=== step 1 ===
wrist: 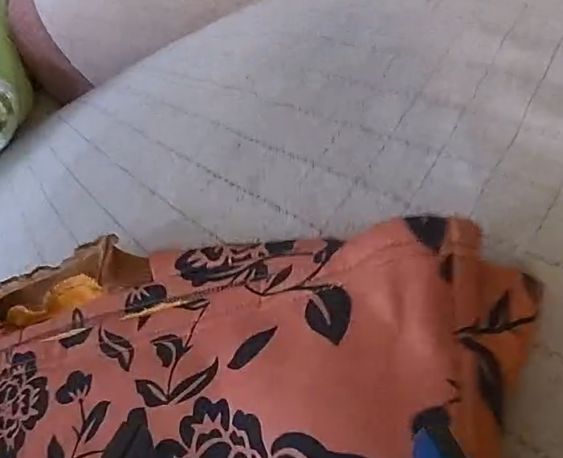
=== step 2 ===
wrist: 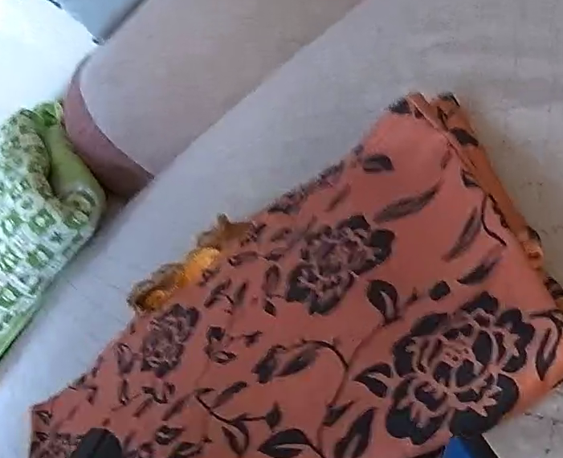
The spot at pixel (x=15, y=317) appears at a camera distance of 787 mm.
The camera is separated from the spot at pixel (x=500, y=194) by 265 mm.
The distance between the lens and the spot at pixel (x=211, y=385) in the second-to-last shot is 197 mm.
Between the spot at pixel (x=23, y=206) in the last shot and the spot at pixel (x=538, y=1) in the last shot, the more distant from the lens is the spot at pixel (x=23, y=206) in the last shot.
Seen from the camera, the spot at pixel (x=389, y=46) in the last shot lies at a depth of 509 mm.
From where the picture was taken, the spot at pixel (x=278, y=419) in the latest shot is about 260 mm away.
